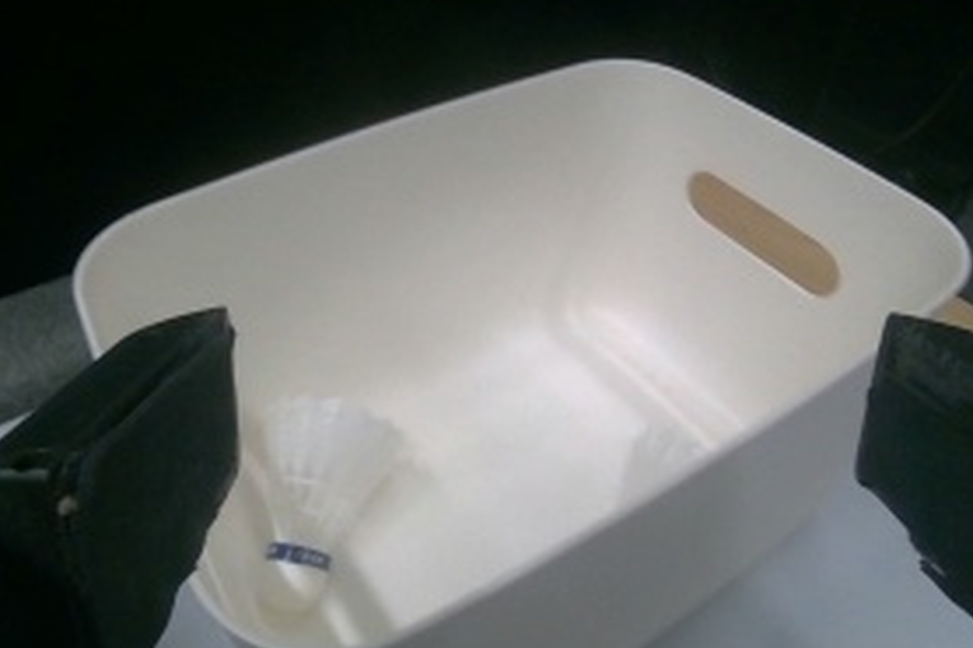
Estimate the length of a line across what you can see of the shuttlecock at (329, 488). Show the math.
True span ≈ 8.5 cm
Endpoints: (327, 580), (331, 402)
Apparent span = √((331 − 327)² + (580 − 402)²) = 178 px
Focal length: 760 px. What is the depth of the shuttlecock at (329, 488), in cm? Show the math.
Distance = focal length × true span / apparent span = 760 × 8.5 / 178 = 36.3 cm
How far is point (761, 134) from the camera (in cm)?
30.7
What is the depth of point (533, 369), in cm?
40.3
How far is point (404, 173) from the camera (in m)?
0.318
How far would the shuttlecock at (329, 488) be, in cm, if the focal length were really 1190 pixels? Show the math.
Distance = focal length × true span / apparent span = 1190 × 8.5 / 178 = 56.8 cm
